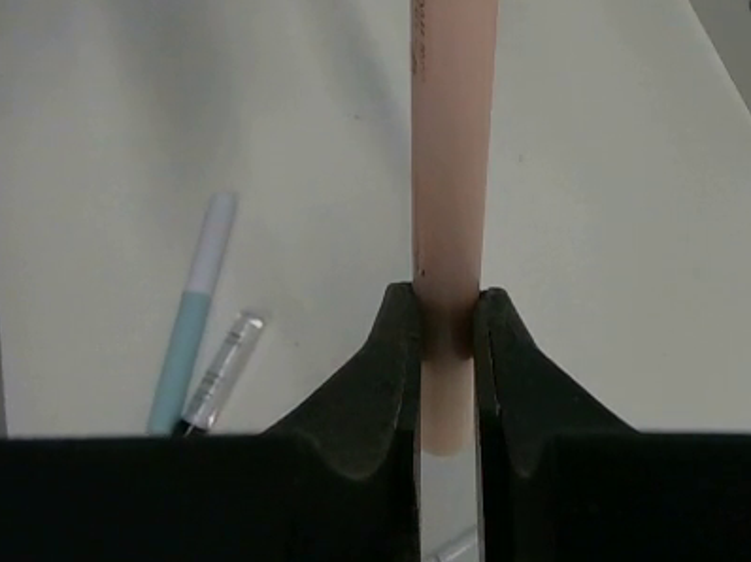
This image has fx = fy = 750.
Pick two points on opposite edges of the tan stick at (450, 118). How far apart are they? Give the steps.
Real size ≈ 1.2 cm
Edges: (412, 118), (489, 118)
Apparent size = 489 - 412 = 77 px
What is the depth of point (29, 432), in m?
0.35
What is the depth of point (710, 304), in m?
0.36
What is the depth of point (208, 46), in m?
0.45
